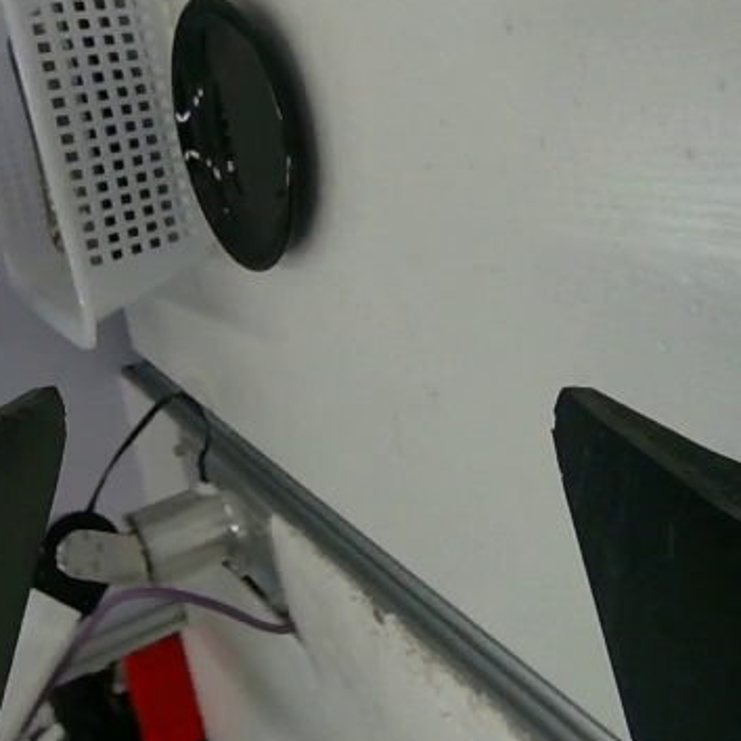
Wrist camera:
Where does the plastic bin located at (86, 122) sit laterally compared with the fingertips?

left 0.128 metres

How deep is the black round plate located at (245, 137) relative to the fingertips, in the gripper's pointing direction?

about 0.274 metres

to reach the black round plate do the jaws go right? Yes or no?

no

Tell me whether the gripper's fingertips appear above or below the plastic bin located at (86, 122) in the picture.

below

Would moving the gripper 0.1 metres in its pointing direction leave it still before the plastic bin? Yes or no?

yes

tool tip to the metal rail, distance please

about 0.369 metres

